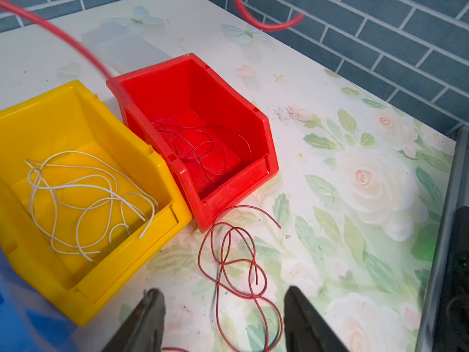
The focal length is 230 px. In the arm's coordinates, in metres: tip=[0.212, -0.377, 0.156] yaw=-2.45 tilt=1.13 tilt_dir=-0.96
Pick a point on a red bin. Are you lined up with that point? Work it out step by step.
Red bin: pixel (261, 137)
Where the gripper would land if it went straight down: (196, 324)
Gap right in the picture ≈ 0.057 m
Gap up in the picture ≈ 0.160 m
Picture right, in the arm's axes = (cos(yaw), sin(yaw)) = (cos(-2.45), sin(-2.45)) = (-0.770, -0.638)
Picture up, in the arm's axes = (-sin(yaw), cos(yaw)) = (0.638, -0.770)
Move = gap right × picture right + gap up × picture up = 0.057 × (-0.770, -0.638) + 0.160 × (0.638, -0.770) = (0.058, -0.160) m
New position = tip + move = (0.212, -0.377) + (0.058, -0.160) = (0.270, -0.537) m
Length of the move = √(0.058² + (-0.160)²) = 0.170 m
Lined up (within 0.02 m)? 0.170 ≥ 0.02, so no
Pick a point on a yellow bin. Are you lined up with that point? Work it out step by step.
Yellow bin: pixel (129, 148)
Where the gripper would land if it went straight down: (196, 324)
Gap right in the picture ≈ -0.077 m
Gap up in the picture ≈ 0.125 m
Picture right, in the arm's axes = (cos(yaw), sin(yaw)) = (cos(-2.45), sin(-2.45)) = (-0.770, -0.638)
Picture up, in the arm's axes = (-sin(yaw), cos(yaw)) = (0.638, -0.770)
Move = gap right × picture right + gap up × picture up = -0.077 × (-0.770, -0.638) + 0.125 × (0.638, -0.770) = (0.139, -0.047) m
New position = tip + move = (0.212, -0.377) + (0.139, -0.047) = (0.351, -0.424) m
Length of the move = √(0.139² + (-0.047)²) = 0.147 m
Lined up (within 0.02 m)? 0.147 ≥ 0.02, so no
